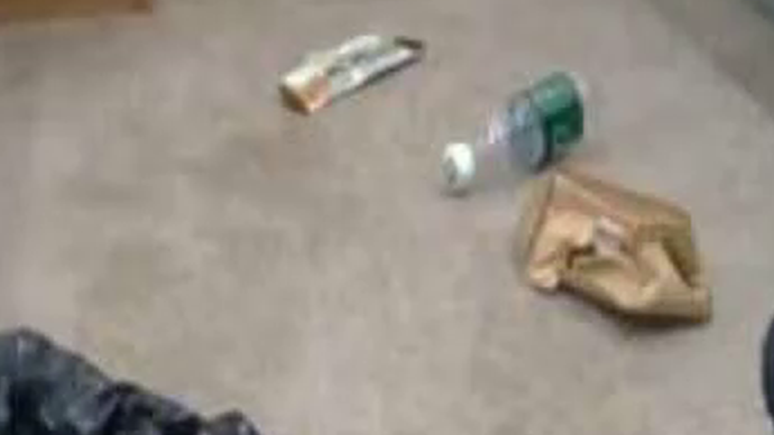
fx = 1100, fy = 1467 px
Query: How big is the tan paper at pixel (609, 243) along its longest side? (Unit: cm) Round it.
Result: Approximately 16 cm
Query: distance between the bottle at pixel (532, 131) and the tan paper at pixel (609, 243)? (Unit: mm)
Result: Approximately 203 mm
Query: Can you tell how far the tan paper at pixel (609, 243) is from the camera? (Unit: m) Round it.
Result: Approximately 0.90 m
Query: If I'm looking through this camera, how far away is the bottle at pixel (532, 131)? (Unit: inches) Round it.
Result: Approximately 43 in
